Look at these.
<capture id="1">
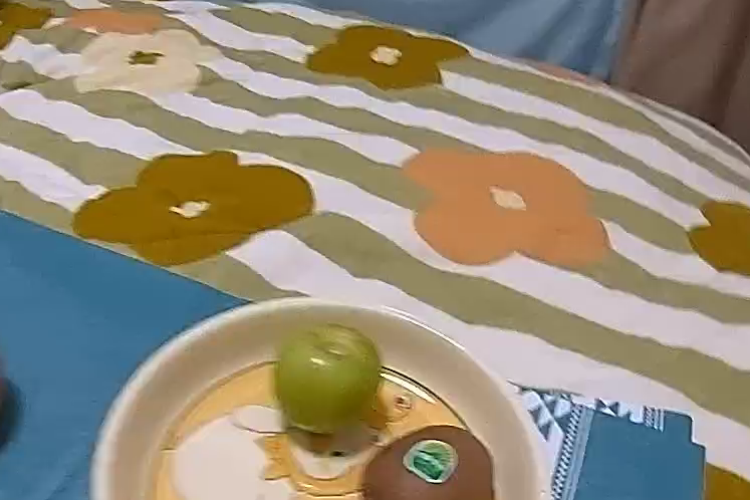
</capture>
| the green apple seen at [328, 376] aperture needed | 5.0 cm |
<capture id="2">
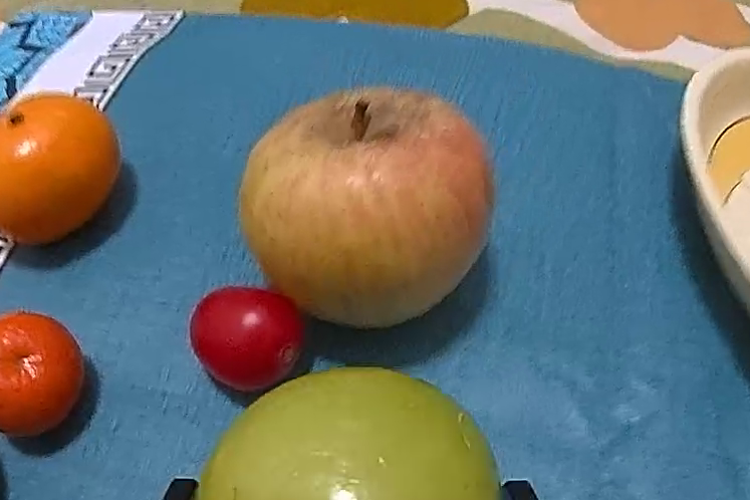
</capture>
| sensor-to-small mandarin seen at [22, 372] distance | 16.4 cm |
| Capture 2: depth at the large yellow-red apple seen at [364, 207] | 14.6 cm |
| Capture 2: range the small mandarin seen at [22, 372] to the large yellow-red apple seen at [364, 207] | 11.0 cm |
